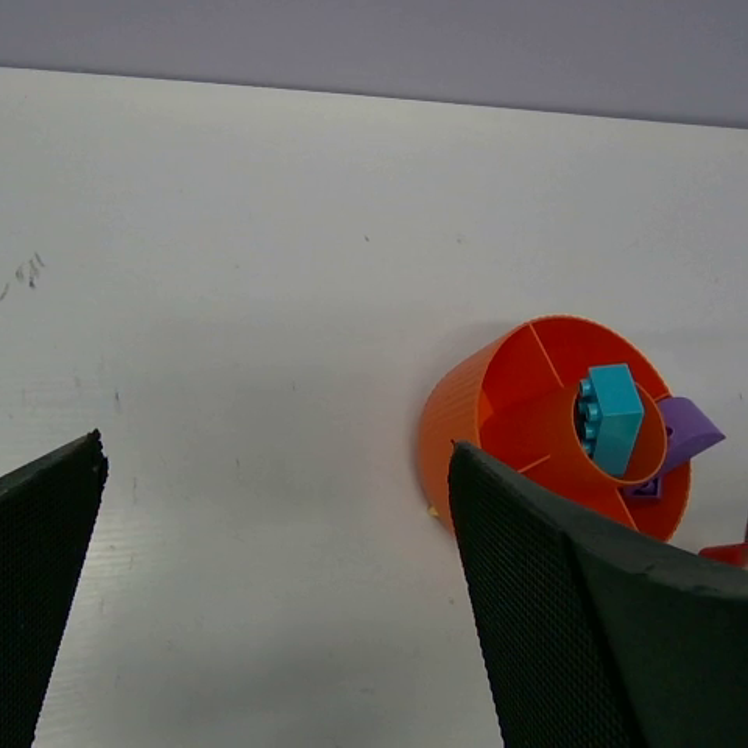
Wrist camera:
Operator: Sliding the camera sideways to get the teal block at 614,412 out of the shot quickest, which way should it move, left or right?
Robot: left
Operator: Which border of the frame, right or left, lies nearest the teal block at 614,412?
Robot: right
